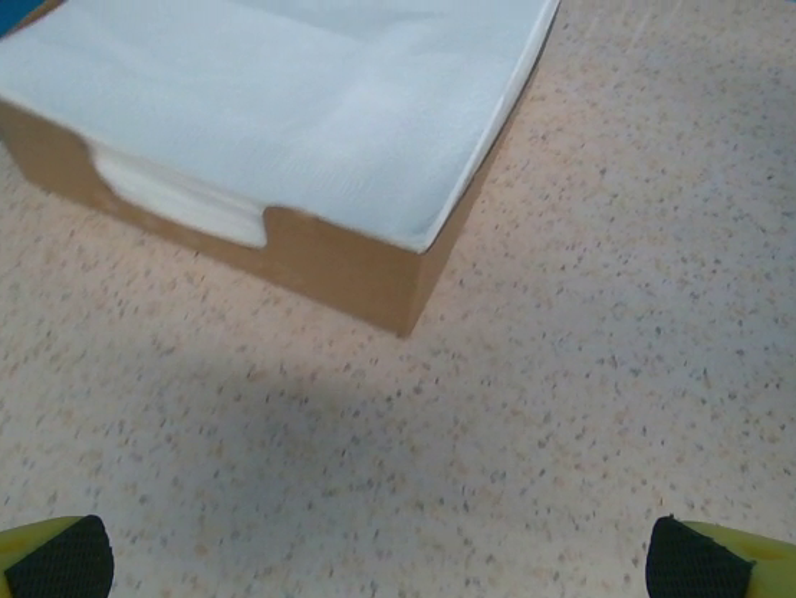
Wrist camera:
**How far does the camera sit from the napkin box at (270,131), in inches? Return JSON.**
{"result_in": 8.4}

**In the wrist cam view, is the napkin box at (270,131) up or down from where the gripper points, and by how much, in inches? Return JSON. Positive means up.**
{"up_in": 1.9}

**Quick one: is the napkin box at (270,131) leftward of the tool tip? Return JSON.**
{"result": true}

